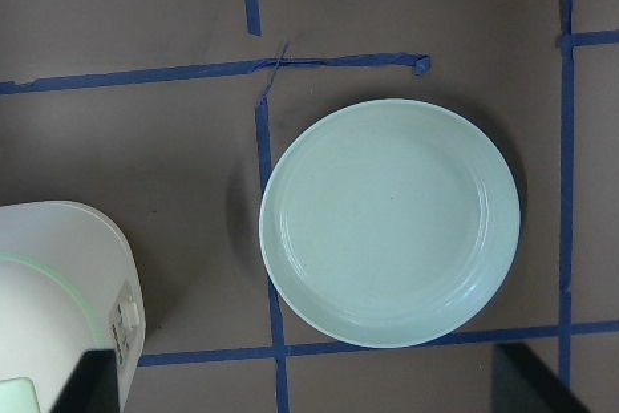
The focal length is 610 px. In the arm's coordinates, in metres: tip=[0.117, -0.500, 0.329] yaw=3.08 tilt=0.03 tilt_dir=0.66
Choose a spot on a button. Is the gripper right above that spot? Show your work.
Button: at (11, 399)
Going straight down, the gripper lands at: (281, 167)
Error right in the image ≈ -0.146 m
Error up in the image ≈ -0.094 m
Image right, in the arm's axes = (cos(yaw), sin(yaw)) = (cos(3.08), sin(3.08)) = (-0.998, 0.062)
Image up, in the arm's axes = (-sin(yaw), cos(yaw)) = (-0.062, -0.998)
Move = error right × image right + error up × image up = -0.146 × (-0.998, 0.062) + (-0.094) × (-0.062, -0.998) = (0.152, 0.085) m
Goal = tip + move = (0.117, -0.500) + (0.152, 0.085) = (0.269, -0.415) m
Distance to move = √(0.152² + 0.085²) = 0.174 m
Lined up (within 0.02 m)? 0.174 ≥ 0.02, so no
